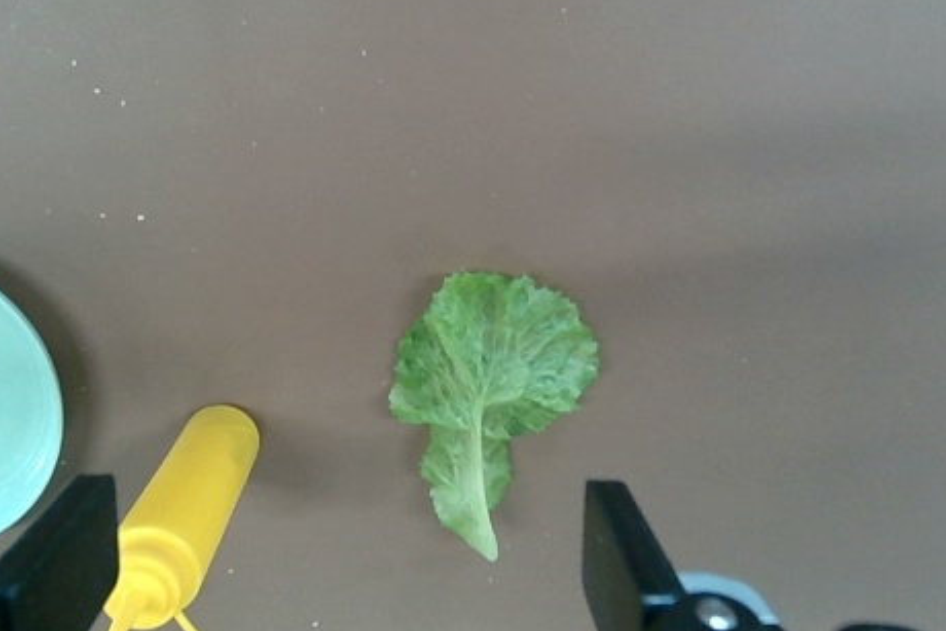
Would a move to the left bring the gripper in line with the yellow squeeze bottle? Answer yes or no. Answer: yes
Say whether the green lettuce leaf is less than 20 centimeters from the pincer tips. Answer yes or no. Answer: no
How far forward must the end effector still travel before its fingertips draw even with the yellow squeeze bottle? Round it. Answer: About 18 centimeters along the axis.
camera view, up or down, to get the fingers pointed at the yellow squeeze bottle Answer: Shift down.
